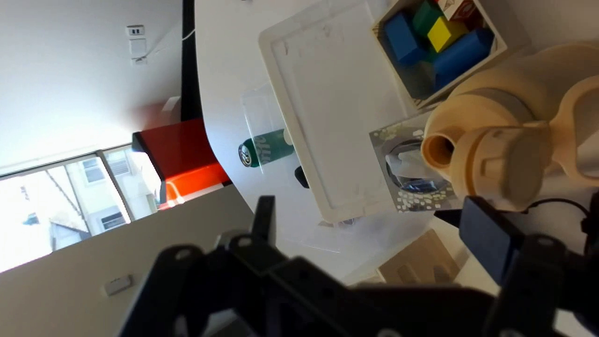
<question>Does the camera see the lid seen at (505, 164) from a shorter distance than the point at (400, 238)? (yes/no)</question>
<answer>Yes</answer>
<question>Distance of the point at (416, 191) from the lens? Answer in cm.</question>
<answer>41.8</answer>
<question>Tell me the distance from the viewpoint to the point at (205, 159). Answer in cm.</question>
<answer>422.4</answer>
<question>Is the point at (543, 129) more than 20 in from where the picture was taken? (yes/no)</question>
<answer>No</answer>
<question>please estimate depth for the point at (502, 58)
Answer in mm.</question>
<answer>377</answer>
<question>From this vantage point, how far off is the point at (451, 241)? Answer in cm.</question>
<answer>57.3</answer>
